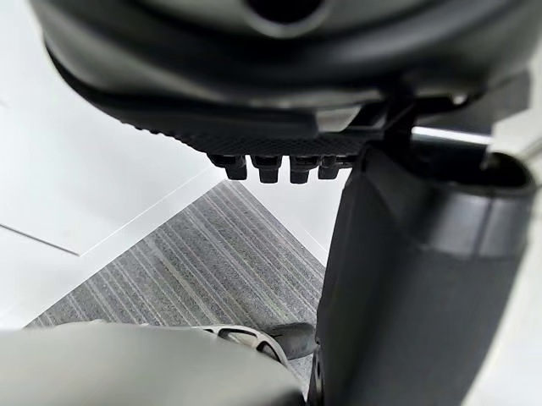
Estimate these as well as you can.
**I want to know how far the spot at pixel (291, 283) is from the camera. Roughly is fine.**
~63 centimeters.

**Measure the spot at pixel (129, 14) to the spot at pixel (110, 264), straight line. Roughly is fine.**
~71 centimeters.

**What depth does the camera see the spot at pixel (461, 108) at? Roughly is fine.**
~5 centimeters.

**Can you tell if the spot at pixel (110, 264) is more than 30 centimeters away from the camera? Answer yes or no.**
Yes.

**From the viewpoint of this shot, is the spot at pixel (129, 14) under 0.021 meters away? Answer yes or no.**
No.

